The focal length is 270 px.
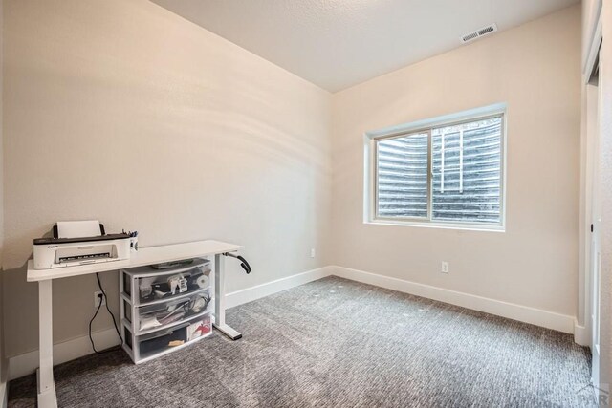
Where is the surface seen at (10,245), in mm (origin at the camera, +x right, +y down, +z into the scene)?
(-1819, 253, 1680)

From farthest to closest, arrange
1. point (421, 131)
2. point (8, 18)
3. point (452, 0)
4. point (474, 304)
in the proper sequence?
point (421, 131) → point (474, 304) → point (452, 0) → point (8, 18)

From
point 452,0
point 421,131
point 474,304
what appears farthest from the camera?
point 421,131

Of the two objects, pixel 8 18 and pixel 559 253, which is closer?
pixel 8 18

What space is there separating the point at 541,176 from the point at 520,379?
64.6 inches

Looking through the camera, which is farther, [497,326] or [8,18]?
[497,326]

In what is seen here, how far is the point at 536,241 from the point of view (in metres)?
2.38

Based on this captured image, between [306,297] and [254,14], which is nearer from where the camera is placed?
[254,14]

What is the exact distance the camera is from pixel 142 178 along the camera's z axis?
2201mm

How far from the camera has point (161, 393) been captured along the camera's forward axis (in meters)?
1.55

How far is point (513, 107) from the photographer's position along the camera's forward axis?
8.15ft

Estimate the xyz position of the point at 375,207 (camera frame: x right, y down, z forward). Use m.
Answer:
(0.95, 0.05, 3.74)

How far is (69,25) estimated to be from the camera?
1.87 metres

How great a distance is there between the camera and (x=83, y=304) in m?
1.93

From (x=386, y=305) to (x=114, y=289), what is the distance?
7.98ft

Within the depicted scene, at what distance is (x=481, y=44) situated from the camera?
265cm

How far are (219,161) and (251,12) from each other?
4.34 ft

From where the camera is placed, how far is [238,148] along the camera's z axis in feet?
9.32

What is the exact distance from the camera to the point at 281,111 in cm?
326

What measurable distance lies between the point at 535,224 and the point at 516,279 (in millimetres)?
527

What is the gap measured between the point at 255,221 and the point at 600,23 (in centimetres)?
291

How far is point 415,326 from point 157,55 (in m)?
3.17

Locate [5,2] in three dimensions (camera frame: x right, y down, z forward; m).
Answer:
(-1.83, -1.23, 1.67)
